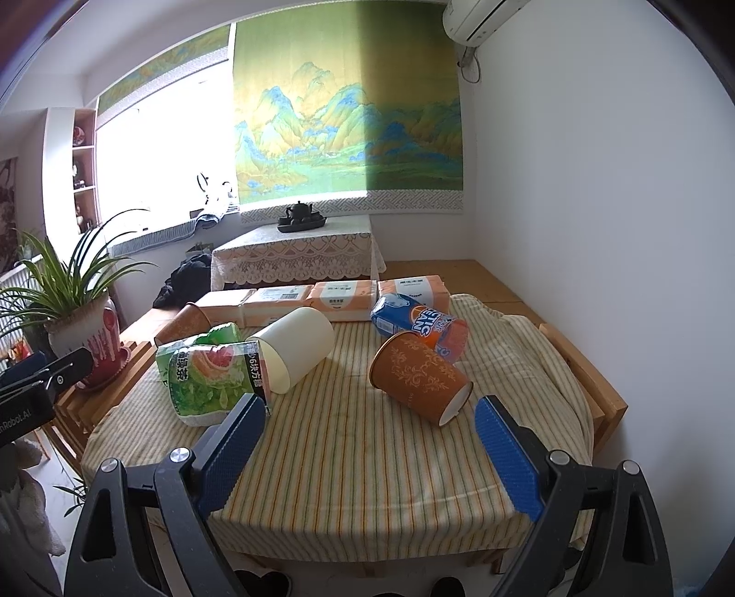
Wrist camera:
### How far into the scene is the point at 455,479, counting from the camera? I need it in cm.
About 20 cm.

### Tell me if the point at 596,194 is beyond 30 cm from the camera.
Yes

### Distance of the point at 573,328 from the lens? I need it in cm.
The point at 573,328 sits about 84 cm away.

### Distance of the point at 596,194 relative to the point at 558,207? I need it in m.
That's roughly 0.23 m.

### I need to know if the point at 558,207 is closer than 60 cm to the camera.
No

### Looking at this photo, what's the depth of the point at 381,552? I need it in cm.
The depth is 18 cm.

